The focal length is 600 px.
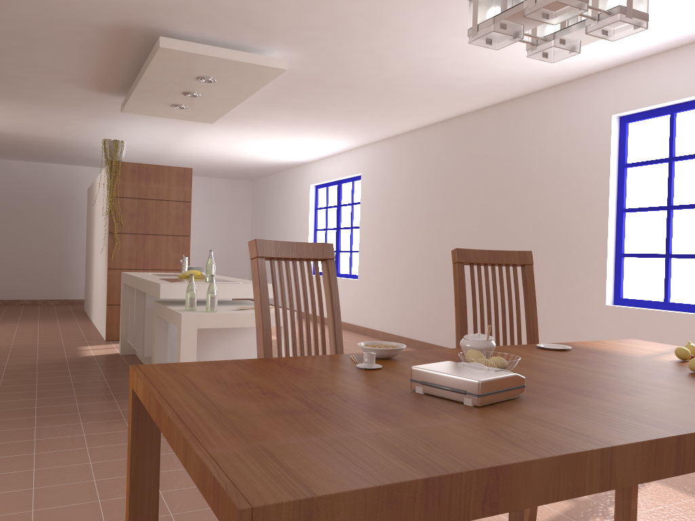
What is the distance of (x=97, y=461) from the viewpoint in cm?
288

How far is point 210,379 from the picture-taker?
1.32 meters

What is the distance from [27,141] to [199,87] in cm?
483

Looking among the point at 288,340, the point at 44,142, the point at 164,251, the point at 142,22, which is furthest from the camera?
the point at 44,142

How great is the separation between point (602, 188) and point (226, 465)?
443cm

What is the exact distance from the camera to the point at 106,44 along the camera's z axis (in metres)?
4.35

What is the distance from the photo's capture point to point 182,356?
3591 mm

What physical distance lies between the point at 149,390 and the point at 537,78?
447 cm

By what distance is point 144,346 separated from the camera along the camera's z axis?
491cm

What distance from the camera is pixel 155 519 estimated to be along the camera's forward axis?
1.45 meters

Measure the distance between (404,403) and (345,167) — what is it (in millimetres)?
7537

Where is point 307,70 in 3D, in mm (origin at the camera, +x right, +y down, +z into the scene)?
(-318, -1523, 4814)

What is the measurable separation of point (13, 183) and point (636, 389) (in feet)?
36.6

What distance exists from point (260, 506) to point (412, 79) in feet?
15.4

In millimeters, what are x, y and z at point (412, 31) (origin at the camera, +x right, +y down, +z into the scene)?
(427, -1494, 3927)

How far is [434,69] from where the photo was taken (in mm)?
4700

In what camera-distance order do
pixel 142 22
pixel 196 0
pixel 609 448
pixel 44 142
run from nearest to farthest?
pixel 609 448, pixel 196 0, pixel 142 22, pixel 44 142

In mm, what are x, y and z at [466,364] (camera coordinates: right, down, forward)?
(255, 223, 1289)

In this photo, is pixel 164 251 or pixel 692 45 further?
pixel 164 251

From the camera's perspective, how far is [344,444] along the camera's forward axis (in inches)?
35.0

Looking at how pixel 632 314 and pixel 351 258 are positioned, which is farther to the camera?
pixel 351 258

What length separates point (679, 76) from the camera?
4058mm

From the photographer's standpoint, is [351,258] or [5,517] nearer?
[5,517]
